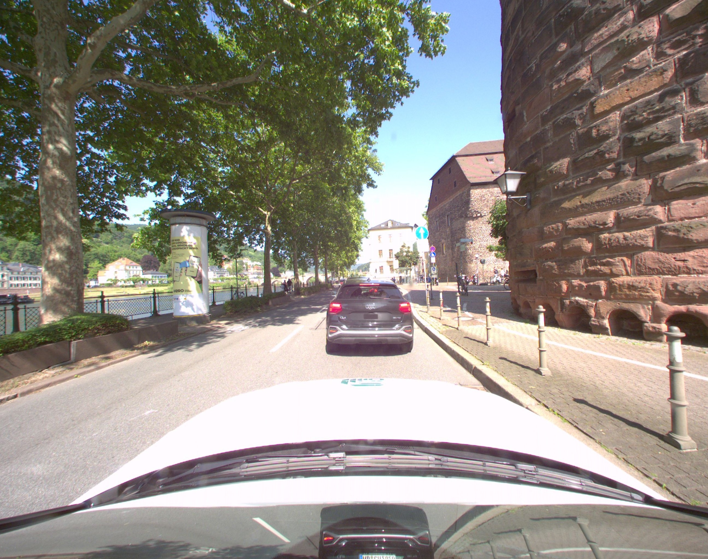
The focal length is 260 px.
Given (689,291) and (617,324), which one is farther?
(617,324)

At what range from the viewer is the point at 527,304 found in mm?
7176

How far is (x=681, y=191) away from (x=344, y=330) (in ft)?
19.5

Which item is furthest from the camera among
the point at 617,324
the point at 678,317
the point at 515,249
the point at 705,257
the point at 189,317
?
the point at 189,317

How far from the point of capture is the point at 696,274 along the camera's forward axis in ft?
13.6

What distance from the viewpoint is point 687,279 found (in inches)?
165

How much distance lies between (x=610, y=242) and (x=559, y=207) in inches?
48.5

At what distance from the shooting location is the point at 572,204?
5497 millimetres

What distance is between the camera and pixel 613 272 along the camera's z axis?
16.1 ft

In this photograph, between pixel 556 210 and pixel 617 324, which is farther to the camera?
pixel 556 210

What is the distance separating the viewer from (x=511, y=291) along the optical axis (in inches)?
316

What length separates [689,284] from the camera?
4.15 m

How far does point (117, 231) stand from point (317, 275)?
27.4m

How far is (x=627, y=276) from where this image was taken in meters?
4.78

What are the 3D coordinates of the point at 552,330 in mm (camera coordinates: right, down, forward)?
(4196, 1124, 5735)

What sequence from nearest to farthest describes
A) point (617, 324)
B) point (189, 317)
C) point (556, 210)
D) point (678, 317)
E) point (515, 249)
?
point (678, 317) → point (617, 324) → point (556, 210) → point (515, 249) → point (189, 317)

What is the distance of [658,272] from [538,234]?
2219 mm

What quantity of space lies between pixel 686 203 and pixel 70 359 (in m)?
11.3

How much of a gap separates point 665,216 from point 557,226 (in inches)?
63.6

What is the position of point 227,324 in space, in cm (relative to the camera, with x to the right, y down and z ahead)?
(-522, 182, 1052)

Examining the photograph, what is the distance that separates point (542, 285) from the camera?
20.6ft

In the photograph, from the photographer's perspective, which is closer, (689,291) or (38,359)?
(689,291)

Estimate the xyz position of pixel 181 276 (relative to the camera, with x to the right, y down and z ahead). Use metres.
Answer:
(-6.61, -0.07, 9.89)
